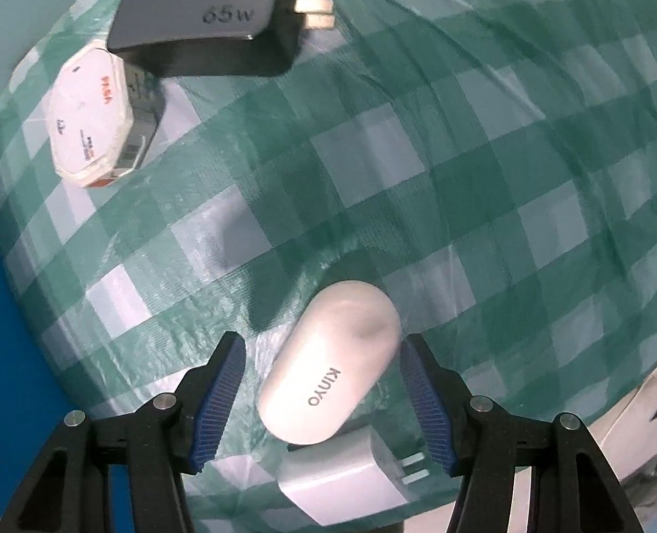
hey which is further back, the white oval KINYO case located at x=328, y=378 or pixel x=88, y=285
pixel x=88, y=285

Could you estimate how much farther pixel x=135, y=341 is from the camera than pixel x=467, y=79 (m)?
0.037

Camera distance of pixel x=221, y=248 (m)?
0.129

